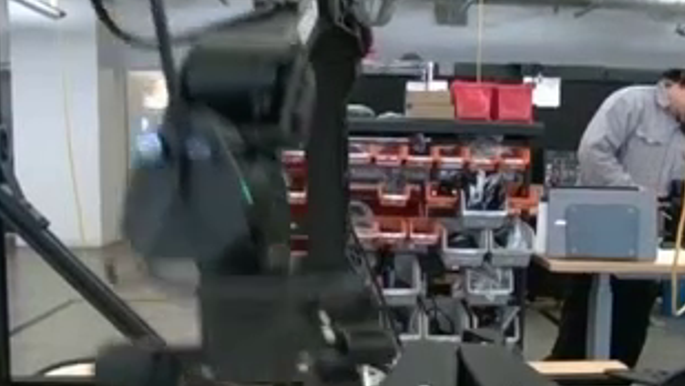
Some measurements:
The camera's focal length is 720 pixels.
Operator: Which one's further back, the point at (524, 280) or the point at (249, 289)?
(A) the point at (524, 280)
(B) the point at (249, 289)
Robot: (A)
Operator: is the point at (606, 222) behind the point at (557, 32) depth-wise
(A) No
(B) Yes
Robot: (A)
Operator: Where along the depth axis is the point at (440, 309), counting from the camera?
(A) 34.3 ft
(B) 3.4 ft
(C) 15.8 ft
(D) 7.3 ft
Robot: (D)
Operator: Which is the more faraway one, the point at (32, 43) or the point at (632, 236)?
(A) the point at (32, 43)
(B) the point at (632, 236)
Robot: (A)
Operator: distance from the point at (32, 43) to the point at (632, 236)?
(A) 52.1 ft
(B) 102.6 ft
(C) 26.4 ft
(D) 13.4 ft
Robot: (D)
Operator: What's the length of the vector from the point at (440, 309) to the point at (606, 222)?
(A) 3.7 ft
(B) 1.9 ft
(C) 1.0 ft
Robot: (B)
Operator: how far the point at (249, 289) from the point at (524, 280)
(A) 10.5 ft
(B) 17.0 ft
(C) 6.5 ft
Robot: (C)
